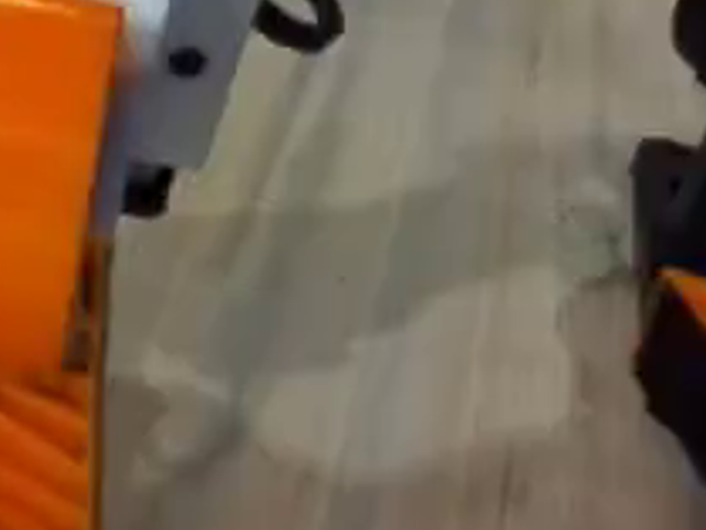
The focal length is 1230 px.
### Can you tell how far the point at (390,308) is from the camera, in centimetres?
about 48.1 centimetres

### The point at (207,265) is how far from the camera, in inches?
about 18.8 inches

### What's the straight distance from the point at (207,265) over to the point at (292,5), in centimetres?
about 25.5 centimetres

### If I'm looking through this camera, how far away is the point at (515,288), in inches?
about 20.1 inches

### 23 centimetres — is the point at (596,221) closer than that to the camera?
no

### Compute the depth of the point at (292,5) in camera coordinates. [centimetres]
about 68.7 centimetres

